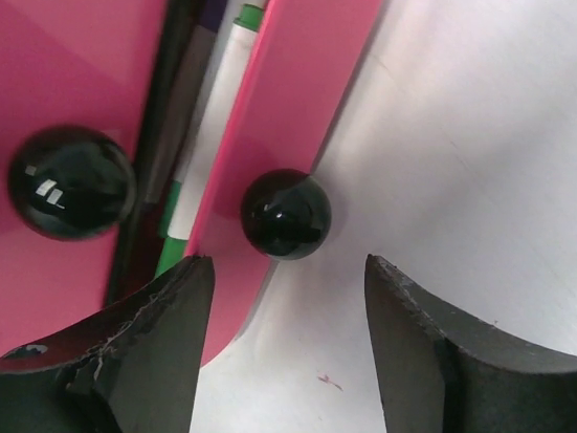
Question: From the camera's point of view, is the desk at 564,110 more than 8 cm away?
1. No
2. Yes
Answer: 2

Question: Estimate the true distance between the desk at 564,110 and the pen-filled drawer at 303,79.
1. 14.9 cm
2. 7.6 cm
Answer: 2

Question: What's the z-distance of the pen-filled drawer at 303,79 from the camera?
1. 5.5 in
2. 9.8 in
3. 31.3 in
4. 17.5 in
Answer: 1

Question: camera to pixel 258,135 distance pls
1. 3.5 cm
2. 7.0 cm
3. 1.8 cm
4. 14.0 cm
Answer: 4

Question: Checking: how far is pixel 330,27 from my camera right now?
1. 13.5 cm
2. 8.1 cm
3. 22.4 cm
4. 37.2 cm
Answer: 1

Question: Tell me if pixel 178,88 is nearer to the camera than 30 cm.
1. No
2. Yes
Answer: 2

